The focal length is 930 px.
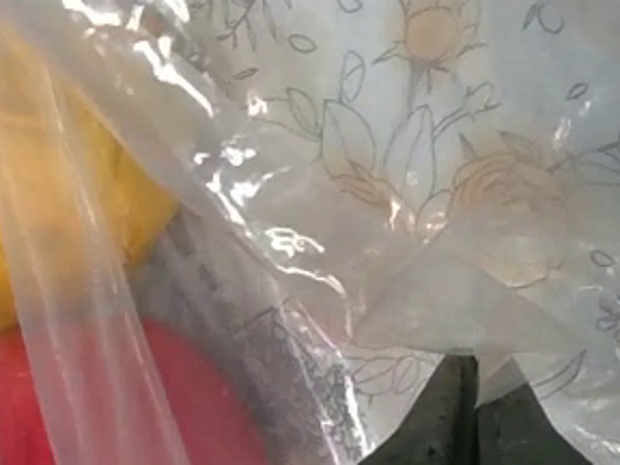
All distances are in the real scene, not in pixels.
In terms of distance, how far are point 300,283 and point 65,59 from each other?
80 millimetres

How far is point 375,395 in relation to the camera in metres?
0.202

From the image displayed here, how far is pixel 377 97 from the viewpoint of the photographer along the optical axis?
188 mm

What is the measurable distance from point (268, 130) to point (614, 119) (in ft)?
0.272

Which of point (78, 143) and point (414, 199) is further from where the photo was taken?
point (78, 143)

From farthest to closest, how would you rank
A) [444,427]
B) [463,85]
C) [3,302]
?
[3,302], [463,85], [444,427]

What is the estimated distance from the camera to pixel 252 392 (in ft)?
0.738

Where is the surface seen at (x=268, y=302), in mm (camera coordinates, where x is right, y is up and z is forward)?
(-9, -16, 217)

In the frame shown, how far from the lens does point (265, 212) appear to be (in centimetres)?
21.1

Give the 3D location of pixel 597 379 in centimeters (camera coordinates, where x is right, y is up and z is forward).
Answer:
(5.3, -2.7, 16.6)

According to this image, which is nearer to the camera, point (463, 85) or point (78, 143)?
point (463, 85)

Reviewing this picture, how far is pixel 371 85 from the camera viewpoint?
18.9cm

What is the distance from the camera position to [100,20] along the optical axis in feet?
0.771

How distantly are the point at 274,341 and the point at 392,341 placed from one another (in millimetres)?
34

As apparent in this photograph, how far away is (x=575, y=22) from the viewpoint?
0.155 m

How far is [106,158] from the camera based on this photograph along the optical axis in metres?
0.227

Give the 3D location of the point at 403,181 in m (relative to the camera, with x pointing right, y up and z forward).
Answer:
(0.019, 0.010, 0.188)

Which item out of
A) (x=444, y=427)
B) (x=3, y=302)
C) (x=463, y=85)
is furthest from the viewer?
(x=3, y=302)

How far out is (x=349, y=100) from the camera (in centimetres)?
19.3

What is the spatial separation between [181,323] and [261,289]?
2.5 centimetres

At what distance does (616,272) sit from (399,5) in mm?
66

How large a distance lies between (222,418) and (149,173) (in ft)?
0.195
